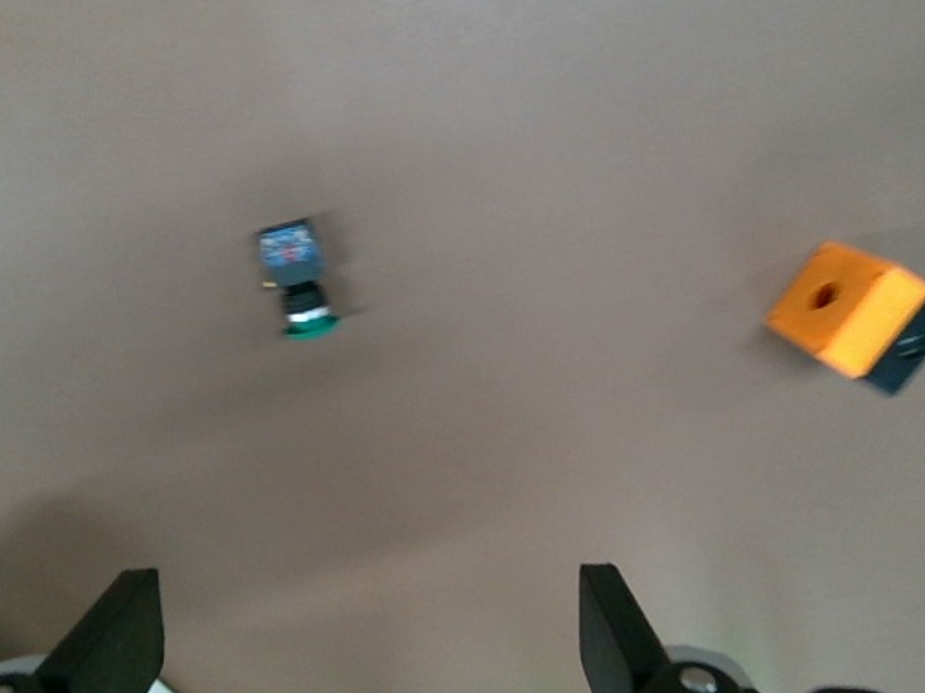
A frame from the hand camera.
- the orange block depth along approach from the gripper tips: 30.1 centimeters
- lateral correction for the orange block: 29.5 centimeters to the right
